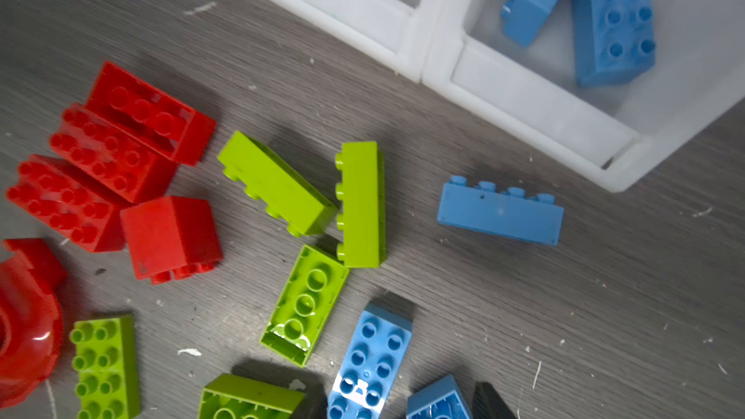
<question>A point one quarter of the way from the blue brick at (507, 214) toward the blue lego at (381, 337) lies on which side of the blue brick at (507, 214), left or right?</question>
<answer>left</answer>
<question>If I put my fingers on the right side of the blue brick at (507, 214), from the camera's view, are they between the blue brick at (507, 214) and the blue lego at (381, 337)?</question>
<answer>no</answer>
